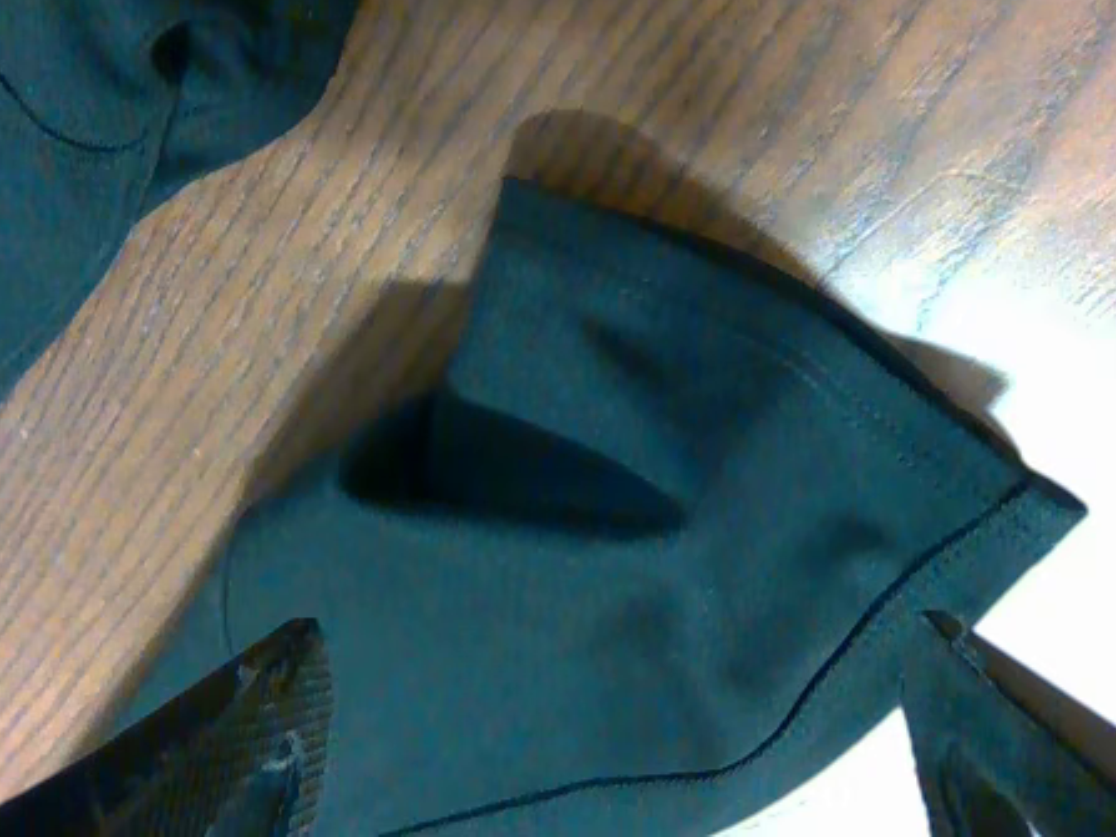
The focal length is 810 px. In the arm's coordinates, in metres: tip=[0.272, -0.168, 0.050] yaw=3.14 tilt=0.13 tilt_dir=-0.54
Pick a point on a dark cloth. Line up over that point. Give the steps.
Dark cloth: pixel (621, 551)
Where the gripper would land: (634, 538)
Offset right in the image ≈ -0.002 m
Offset up in the image ≈ -0.003 m
Image right, in the arm's axes = (cos(yaw), sin(yaw)) = (cos(3.14), sin(3.14)) = (-1.000, 0.002)
Image up, in the arm's axes = (-sin(yaw), cos(yaw)) = (-0.002, -1.000)
Move = offset right · image right + offset up · image up = -0.002 · (-1.000, 0.002) + (-0.003) · (-0.002, -1.000) = (0.002, 0.003) m
New position = tip + move = (0.272, -0.168) + (0.002, 0.003) = (0.274, -0.165) m
Distance to move = √(0.002² + 0.003²) = 0.004 m
Lined up to begin with (within 0.02 m)? 0.004 < 0.02, so yes
